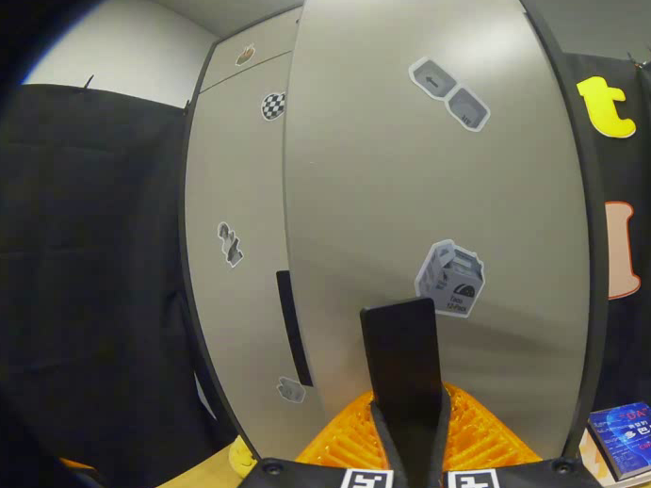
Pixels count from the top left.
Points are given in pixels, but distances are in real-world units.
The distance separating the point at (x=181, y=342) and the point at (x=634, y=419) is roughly 151.9 cm.
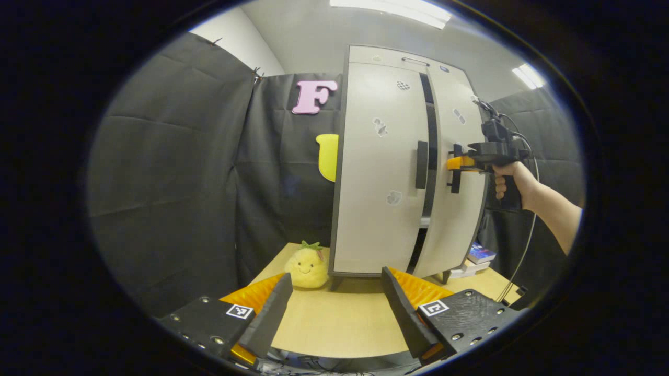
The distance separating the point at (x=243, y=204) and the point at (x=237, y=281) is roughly 62.1 cm.
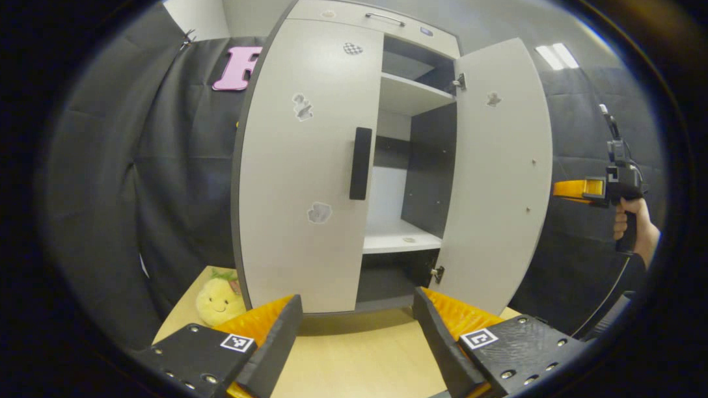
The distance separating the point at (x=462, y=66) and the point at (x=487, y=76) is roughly 11.4 cm.
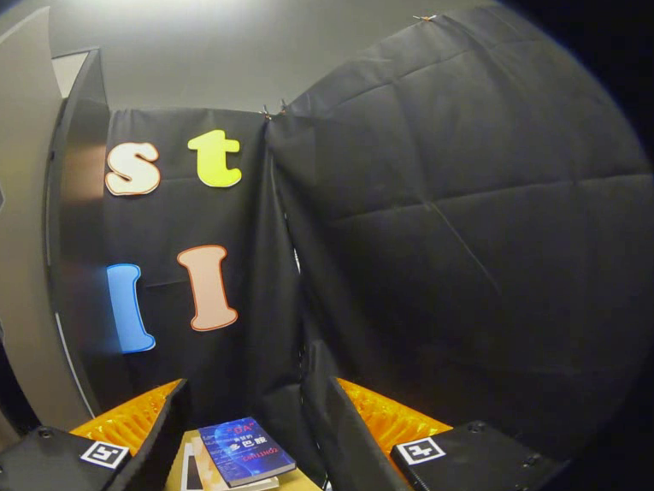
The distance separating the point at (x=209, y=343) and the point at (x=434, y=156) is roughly 88.8 cm.
